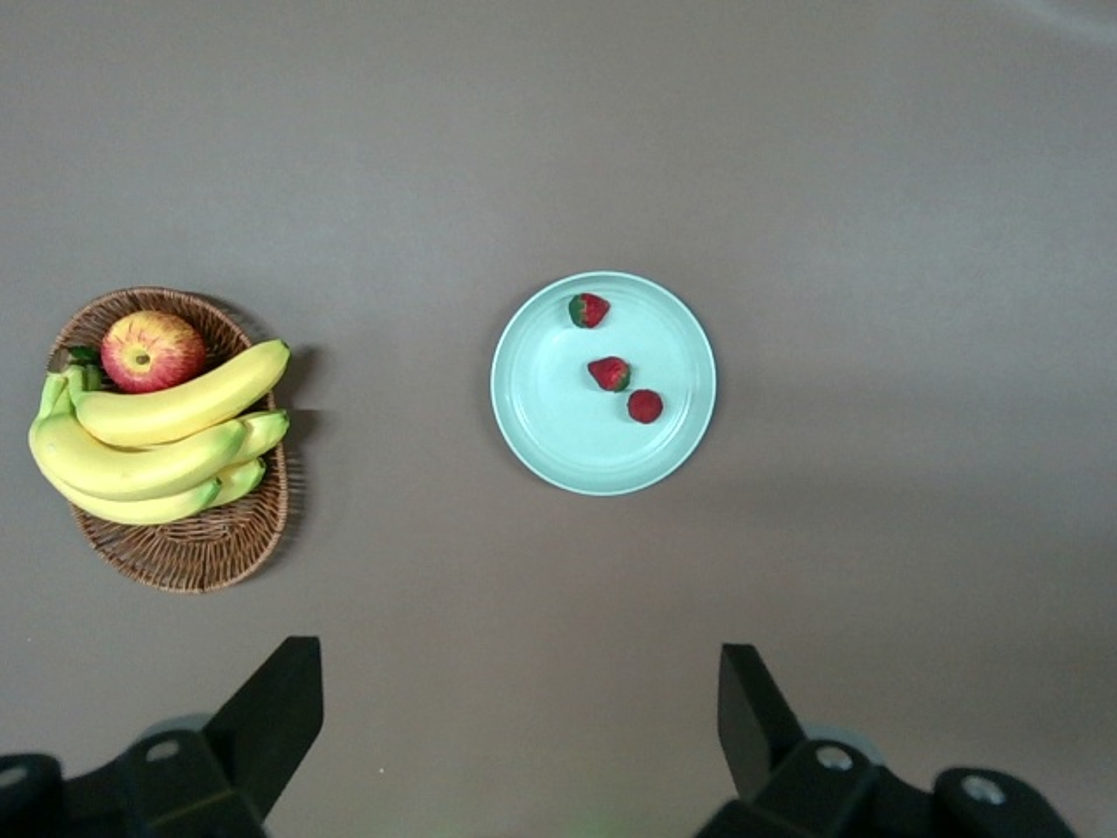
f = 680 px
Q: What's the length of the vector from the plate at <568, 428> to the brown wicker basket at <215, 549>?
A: 35.6 cm
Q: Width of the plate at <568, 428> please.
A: 19.8 cm
